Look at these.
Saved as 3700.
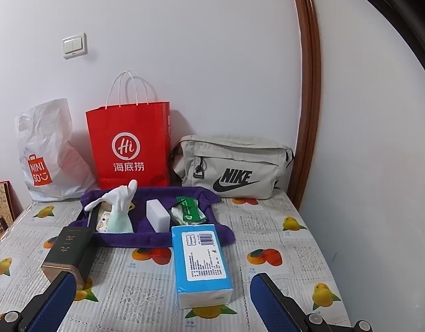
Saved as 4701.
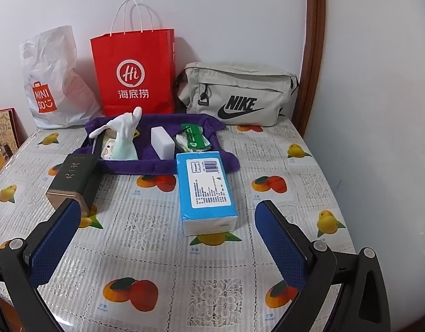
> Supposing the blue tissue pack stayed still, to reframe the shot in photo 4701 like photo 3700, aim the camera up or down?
Up
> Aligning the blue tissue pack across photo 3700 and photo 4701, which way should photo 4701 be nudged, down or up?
Down
